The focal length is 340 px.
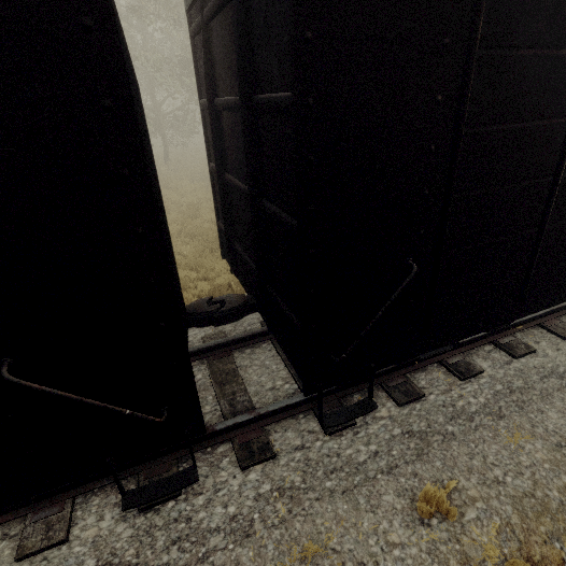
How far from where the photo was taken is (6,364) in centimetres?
204

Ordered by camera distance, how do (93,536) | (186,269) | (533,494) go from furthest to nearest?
(186,269) > (533,494) > (93,536)

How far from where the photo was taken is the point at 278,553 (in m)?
3.29

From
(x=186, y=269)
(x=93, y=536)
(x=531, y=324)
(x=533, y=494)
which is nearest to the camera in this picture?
(x=93, y=536)

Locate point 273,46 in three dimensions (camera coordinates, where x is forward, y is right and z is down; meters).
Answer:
(2.23, -0.06, -1.59)

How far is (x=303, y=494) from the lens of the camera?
3672 mm

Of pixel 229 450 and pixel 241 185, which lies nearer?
pixel 241 185

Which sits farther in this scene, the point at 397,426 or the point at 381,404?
the point at 381,404

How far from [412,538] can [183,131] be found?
28.0m

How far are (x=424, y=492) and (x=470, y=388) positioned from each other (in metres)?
1.71

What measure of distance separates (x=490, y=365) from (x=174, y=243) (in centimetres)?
890

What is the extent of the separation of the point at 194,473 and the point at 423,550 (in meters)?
2.21

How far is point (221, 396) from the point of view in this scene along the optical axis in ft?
15.4

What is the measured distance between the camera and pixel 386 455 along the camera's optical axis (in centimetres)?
398

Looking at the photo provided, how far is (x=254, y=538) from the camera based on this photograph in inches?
134

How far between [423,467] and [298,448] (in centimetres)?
139

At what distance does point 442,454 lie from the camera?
4.03 meters

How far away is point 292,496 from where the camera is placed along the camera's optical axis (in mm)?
3649

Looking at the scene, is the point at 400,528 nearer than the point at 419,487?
Yes

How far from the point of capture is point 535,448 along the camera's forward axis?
403cm

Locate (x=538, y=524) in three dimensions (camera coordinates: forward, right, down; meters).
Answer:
(3.46, 2.48, 2.33)

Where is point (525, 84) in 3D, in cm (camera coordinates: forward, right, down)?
(259, 189, -155)

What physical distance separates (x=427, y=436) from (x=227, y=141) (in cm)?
420
